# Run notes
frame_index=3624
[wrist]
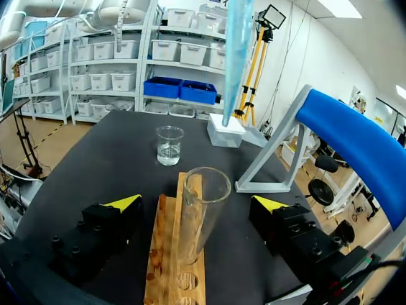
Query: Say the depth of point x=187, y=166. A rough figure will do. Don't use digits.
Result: thirty-nine centimetres
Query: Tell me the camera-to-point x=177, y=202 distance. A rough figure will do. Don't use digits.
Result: nineteen centimetres
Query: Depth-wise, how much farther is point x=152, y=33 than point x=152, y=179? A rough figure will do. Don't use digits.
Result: ninety-eight centimetres
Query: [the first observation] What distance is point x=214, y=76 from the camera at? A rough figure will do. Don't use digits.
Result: two hundred two centimetres
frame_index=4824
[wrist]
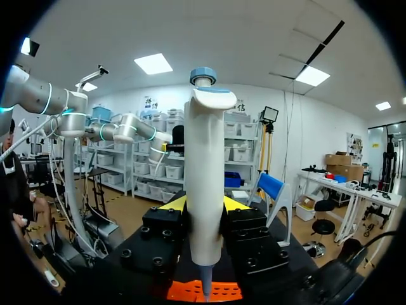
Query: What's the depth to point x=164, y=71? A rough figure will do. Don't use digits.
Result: two hundred twenty-eight centimetres
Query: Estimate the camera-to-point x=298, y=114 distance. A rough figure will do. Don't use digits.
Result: two hundred fifty-four centimetres
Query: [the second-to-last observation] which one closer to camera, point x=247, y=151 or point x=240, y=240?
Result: point x=240, y=240
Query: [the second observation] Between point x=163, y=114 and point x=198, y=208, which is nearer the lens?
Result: point x=198, y=208
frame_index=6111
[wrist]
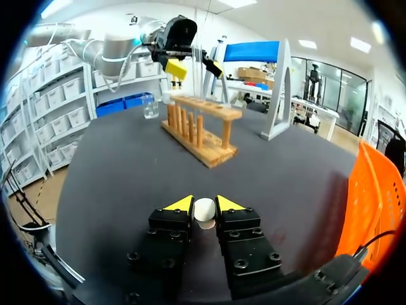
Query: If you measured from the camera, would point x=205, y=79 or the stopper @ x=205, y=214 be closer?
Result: the stopper @ x=205, y=214
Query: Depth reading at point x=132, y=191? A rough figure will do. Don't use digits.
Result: seventeen centimetres
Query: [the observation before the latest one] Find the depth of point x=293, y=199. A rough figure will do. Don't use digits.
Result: two hundred forty-eight centimetres
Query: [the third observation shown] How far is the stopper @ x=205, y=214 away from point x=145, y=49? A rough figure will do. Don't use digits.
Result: two hundred centimetres
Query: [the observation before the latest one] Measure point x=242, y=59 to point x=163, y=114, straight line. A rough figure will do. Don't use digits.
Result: one hundred seventy-two centimetres
